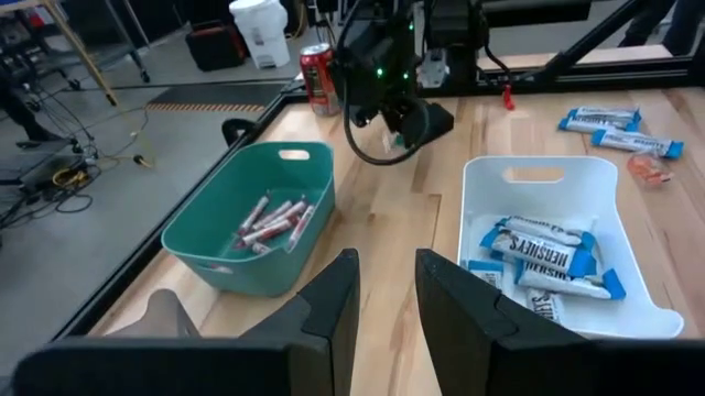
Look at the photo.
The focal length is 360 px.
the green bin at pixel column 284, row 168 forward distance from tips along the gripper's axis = 39.5 centimeters.
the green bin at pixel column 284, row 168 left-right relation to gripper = Left.
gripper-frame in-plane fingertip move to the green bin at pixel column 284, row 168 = Left: 11.2 centimeters; down: 7.4 centimeters.
